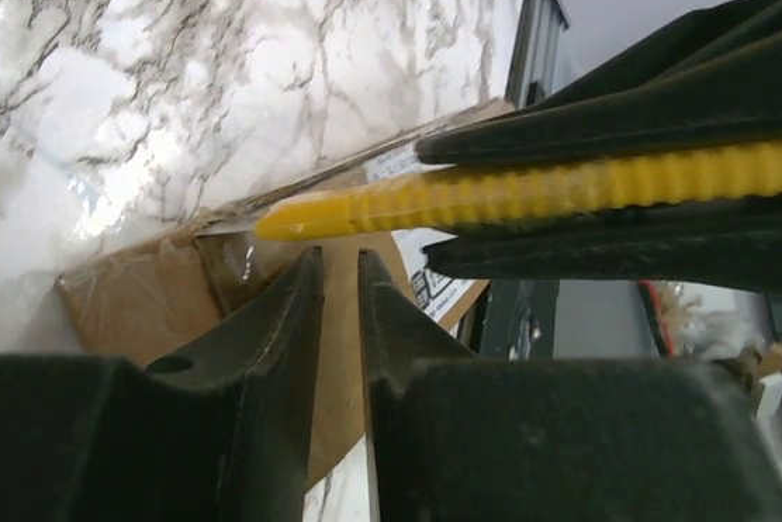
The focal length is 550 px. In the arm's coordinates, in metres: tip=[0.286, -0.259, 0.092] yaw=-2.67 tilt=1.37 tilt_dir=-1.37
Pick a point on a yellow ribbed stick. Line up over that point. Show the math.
Yellow ribbed stick: pixel (512, 196)
Going straight down, the gripper lands at: (167, 294)
Gap right in the picture ~ -0.028 m, ignoring height (the point only appears right of the landing spot because of the viewpoint)
Gap up in the picture ~ -0.004 m
Picture right, in the arm's axes = (cos(yaw), sin(yaw)) = (cos(-2.67), sin(-2.67)) = (-0.891, -0.454)
Picture up, in the arm's axes = (-sin(yaw), cos(yaw)) = (0.454, -0.891)
Move = gap right * picture right + gap up * picture up = -0.028 * (-0.891, -0.454) + (-0.004) * (0.454, -0.891) = (0.023, 0.016) m
Target = tip + move = (0.286, -0.259) + (0.023, 0.016) = (0.309, -0.243) m
Distance to move = sqrt(0.023**2 + 0.016**2) = 0.028 m
Lined up to begin with (within 0.02 m)? 0.028 >= 0.02, so no
